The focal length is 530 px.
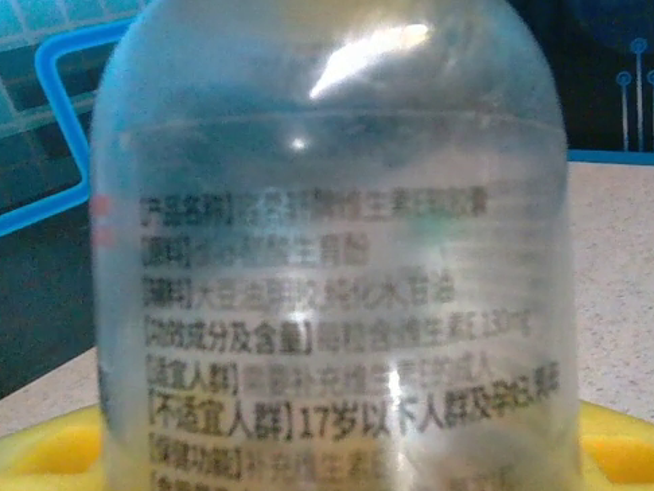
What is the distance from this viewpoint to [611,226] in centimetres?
49.5

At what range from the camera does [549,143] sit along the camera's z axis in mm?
57

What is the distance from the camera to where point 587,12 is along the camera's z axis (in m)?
0.63

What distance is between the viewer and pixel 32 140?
488 mm

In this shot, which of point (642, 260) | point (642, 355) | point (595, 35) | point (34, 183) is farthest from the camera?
point (595, 35)

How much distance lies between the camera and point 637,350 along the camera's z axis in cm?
34.5

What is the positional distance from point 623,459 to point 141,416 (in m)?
0.06

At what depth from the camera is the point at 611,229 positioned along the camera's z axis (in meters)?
0.49

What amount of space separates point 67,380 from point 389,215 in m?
0.54

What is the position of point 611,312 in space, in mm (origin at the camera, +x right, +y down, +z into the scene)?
(214, 50, 386)

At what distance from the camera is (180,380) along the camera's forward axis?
0.05 metres

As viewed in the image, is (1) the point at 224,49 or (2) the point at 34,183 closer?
(1) the point at 224,49

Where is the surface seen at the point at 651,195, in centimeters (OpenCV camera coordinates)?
(33.9, -5.2, 52.8)

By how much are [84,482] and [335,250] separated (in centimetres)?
3.9

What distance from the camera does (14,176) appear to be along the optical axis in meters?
0.48

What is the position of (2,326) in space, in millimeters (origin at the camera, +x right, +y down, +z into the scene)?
(-300, 74, 496)

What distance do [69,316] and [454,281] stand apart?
555 millimetres

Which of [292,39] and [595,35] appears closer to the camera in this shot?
[292,39]

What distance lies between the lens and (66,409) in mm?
460

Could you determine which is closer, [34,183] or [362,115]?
[362,115]

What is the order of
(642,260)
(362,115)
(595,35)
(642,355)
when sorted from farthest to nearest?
(595,35) > (642,260) > (642,355) > (362,115)

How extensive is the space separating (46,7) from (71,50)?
0.04 metres

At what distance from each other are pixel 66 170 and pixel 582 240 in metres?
0.50
